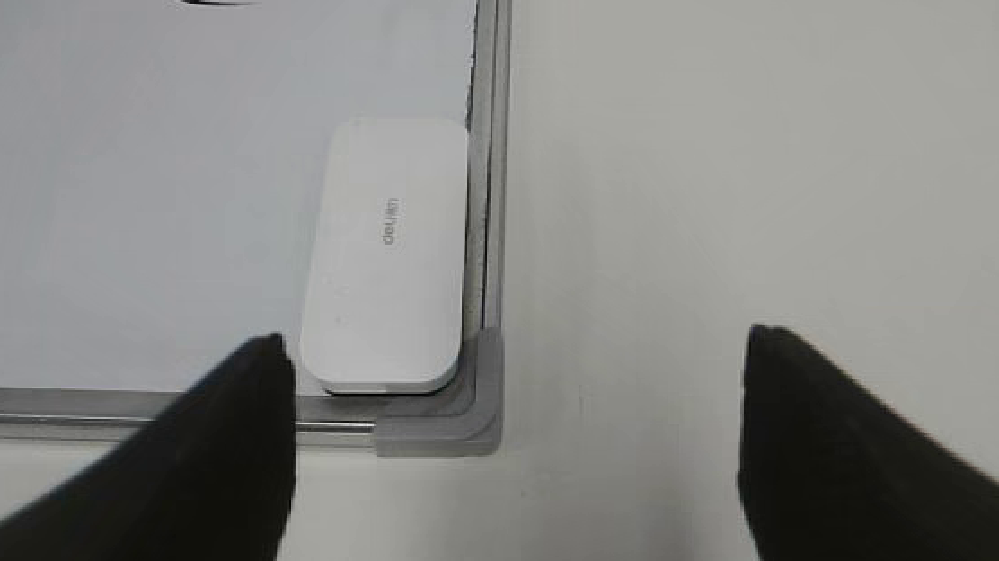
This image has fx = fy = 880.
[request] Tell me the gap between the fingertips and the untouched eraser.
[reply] 9.2 inches
